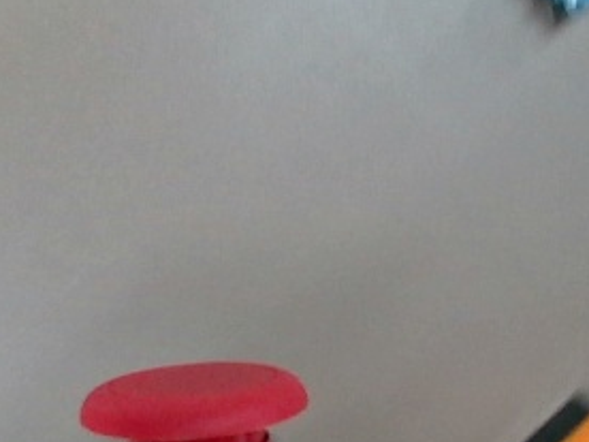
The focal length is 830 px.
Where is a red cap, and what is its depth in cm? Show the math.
Pixel: (195, 417)
Edges: (84, 426), (303, 406)
Apparent size = sqrt((303 - 84)^2 + (426 - 406)^2) = 220 px
True size: about 4.0 cm
Depth = focal length * true size / apparent size = 830 * 4.0 / 220 = 15.1 cm
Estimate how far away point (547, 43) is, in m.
0.42
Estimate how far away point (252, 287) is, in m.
0.45
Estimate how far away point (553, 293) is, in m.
0.45
